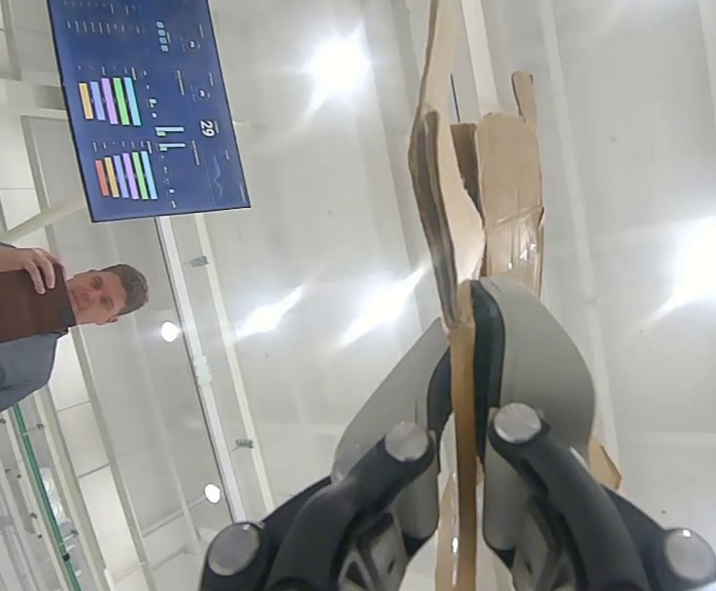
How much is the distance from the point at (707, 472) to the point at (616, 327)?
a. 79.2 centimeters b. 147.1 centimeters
b. 147.1 centimeters
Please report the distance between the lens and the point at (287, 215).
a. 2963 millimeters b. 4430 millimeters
b. 4430 millimeters
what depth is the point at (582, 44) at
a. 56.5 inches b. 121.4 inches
b. 121.4 inches
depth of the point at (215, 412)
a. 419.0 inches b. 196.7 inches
b. 196.7 inches
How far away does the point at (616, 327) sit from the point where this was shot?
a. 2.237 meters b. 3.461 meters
b. 3.461 meters
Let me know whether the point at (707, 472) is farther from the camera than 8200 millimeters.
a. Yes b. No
b. No
